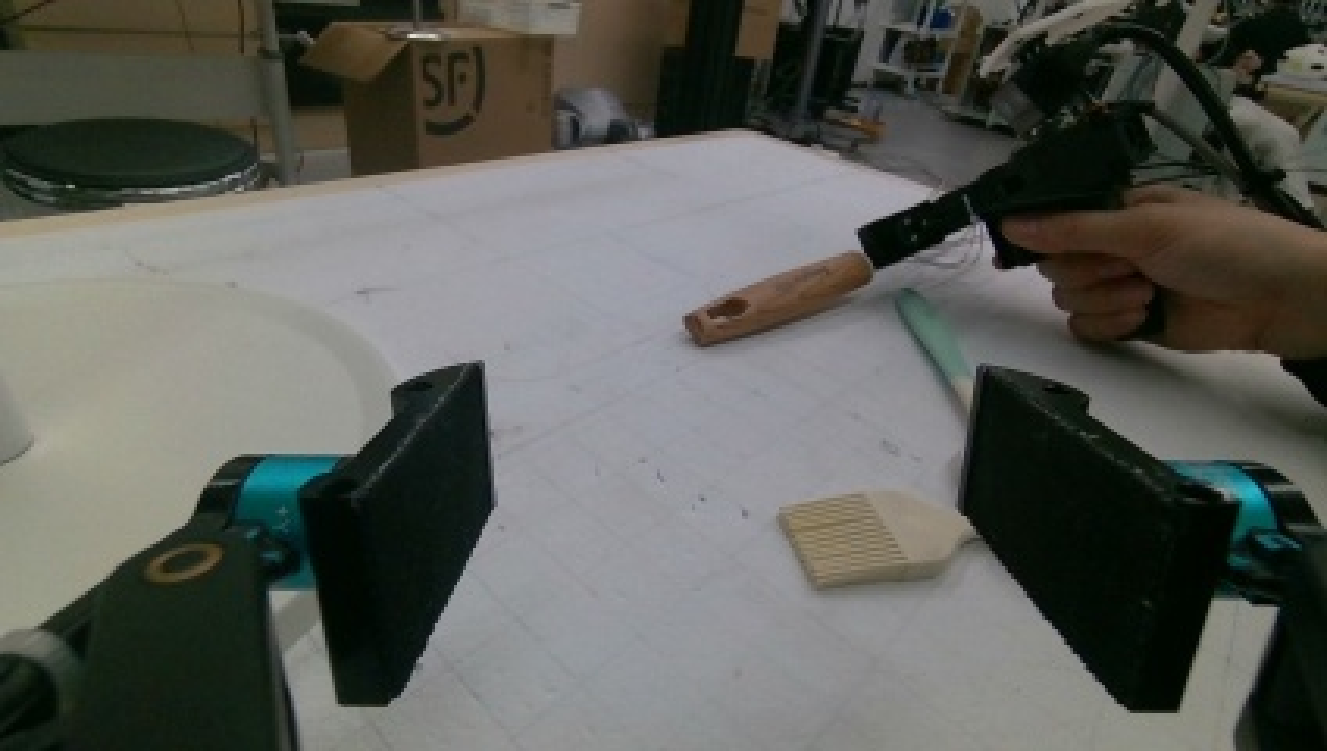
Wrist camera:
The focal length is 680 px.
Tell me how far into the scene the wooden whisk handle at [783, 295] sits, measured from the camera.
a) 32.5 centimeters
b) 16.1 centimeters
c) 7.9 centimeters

a) 32.5 centimeters

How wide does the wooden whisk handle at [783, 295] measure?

2.4 centimeters

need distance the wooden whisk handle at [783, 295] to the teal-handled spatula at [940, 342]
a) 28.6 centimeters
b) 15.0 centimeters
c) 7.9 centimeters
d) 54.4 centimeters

c) 7.9 centimeters

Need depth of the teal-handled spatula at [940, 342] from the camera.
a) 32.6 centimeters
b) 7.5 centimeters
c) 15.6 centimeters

a) 32.6 centimeters

